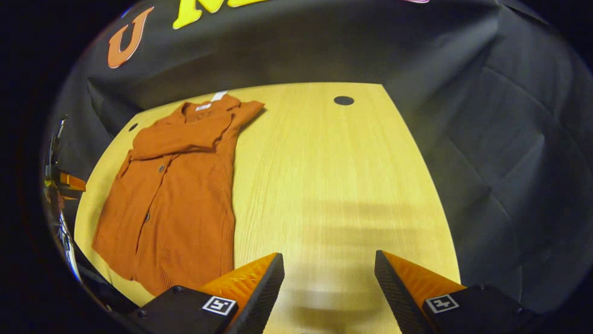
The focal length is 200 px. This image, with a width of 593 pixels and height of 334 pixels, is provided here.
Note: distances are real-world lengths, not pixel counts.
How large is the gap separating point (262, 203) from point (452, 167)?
28.55 inches

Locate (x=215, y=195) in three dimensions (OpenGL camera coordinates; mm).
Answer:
(-138, -52, -306)

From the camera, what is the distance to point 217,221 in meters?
0.27

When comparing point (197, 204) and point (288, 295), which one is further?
point (197, 204)

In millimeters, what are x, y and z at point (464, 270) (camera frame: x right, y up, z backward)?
(668, -486, -454)

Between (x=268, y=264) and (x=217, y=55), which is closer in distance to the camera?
(x=268, y=264)

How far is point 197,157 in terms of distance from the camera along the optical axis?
37.9 centimetres

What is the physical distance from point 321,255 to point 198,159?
317 mm

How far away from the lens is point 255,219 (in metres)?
0.28

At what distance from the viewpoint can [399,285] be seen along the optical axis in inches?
3.09

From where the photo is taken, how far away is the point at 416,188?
28.8 cm

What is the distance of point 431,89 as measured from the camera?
1.644 feet

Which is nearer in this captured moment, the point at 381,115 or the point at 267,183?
the point at 267,183

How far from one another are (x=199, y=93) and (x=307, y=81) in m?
0.41

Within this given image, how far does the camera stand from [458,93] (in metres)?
0.47

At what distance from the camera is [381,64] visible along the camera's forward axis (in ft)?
1.58

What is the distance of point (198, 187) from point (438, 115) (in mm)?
807
